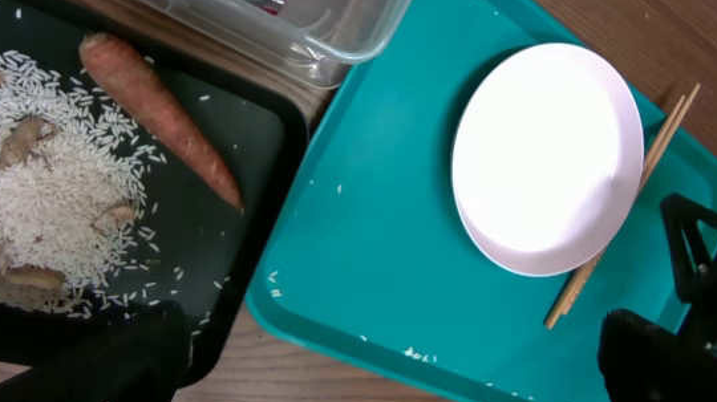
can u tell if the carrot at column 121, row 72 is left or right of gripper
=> left
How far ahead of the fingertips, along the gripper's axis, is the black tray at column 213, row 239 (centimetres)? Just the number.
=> 16.4
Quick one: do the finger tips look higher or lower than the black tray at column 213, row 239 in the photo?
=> lower
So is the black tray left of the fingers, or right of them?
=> left
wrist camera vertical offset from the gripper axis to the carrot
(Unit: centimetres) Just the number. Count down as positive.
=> -1.9
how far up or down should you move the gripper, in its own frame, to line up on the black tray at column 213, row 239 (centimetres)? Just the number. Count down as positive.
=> 9.2
